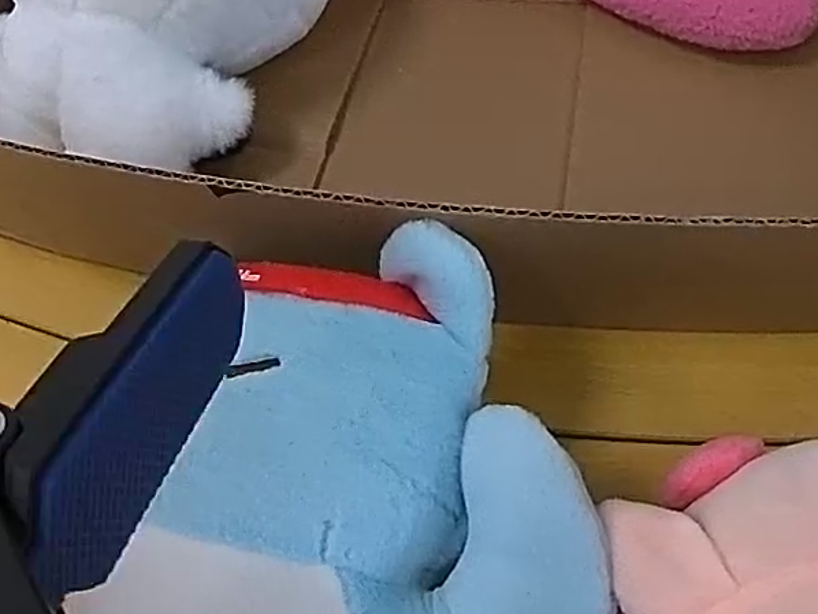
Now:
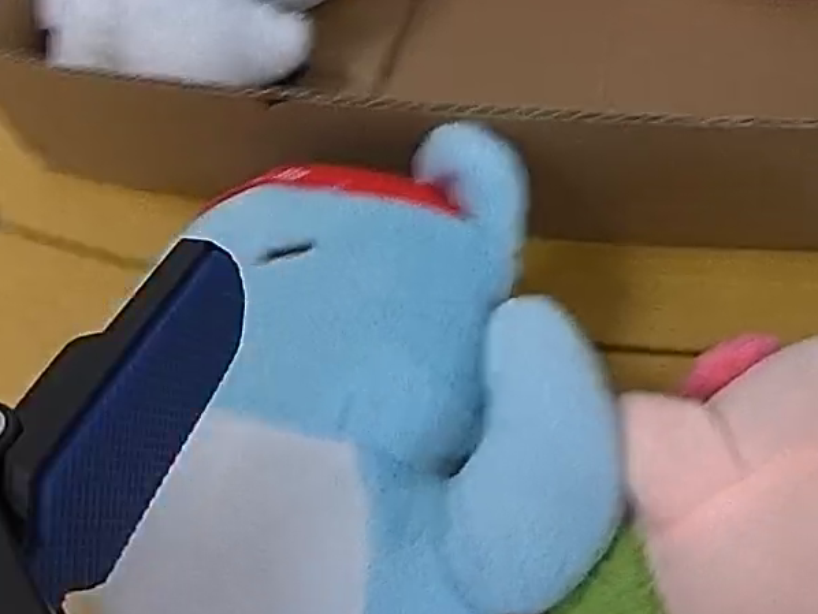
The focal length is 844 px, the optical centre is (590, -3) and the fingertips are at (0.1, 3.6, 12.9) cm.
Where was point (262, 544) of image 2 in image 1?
out of view
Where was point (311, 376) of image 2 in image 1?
[288, 501]
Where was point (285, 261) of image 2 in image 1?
[252, 377]
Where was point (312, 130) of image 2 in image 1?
[265, 221]
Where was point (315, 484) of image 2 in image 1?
[300, 611]
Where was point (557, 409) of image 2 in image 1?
[542, 525]
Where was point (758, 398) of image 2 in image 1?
[747, 510]
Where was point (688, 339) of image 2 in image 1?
[661, 429]
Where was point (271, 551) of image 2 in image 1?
out of view
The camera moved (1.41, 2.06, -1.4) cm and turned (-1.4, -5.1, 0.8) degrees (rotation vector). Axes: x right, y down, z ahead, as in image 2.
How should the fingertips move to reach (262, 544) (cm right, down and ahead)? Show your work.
Same point in image 1: out of view, so can't triangulate
Depth by eye ≈ 15.3 cm
Right of the camera ≈ -7.5 cm
Down from the camera ≈ 12.6 cm
From the fingertips = (right, down, depth) - fingertips = (-7.5, 12.6, 15.3) - (0.1, 3.6, 12.9) = (-7.6, 9.0, 2.4) cm
Would the fingertips close on that exact spot? no
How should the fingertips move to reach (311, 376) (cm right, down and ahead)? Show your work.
Same point in image 1: (288, 501)
Lens distortion: too large to triangulate
Depth by eye ≈ 18.2 cm
Right of the camera ≈ -6.8 cm
Down from the camera ≈ 9.2 cm
From the fingertips = (right, down, depth) - fingertips = (-6.8, 9.2, 18.2) - (0.1, 3.6, 12.9) = (-6.9, 5.6, 5.3) cm
Would the fingertips close on that exact spot? no
